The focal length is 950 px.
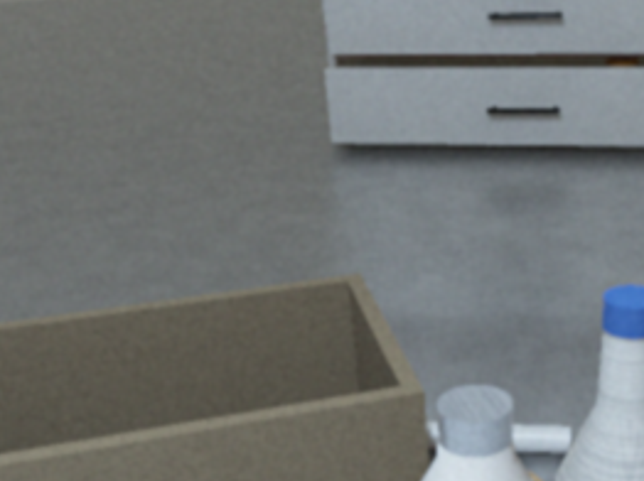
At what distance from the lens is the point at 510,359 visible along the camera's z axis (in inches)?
41.32

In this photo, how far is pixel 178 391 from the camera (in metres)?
0.741

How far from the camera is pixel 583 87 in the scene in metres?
1.766

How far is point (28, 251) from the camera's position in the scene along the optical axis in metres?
1.533

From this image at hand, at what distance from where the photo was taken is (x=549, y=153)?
6.009ft

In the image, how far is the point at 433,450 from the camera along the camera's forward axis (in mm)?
891

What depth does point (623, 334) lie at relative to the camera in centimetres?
46.0
